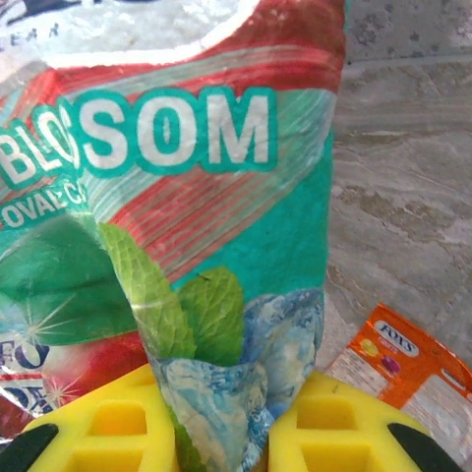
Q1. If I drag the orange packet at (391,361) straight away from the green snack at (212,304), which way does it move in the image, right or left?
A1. right

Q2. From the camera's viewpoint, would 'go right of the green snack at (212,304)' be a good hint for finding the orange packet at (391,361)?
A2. yes

